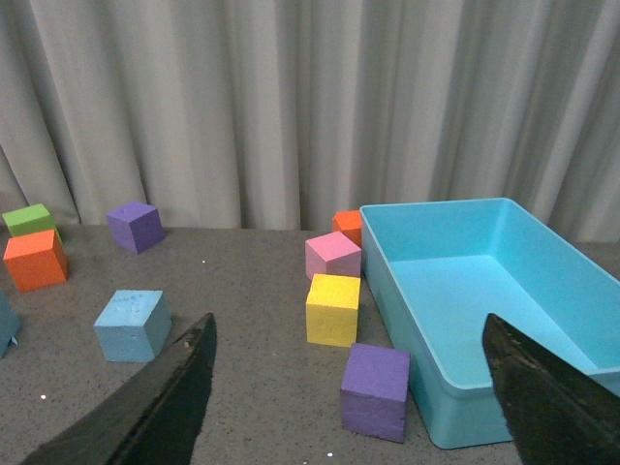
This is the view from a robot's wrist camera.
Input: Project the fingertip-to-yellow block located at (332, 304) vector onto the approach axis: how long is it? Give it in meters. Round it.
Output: About 0.26 metres.
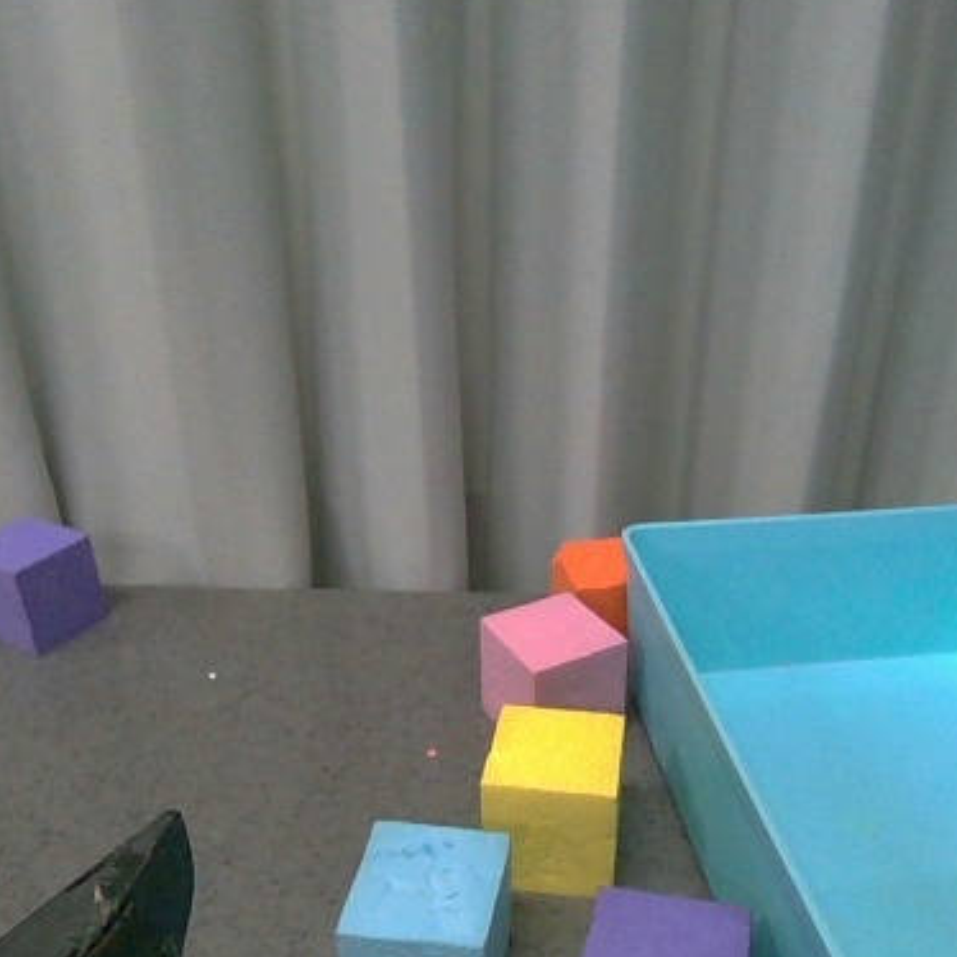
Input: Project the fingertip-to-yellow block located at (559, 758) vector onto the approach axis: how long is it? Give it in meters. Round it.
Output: About 0.28 metres.
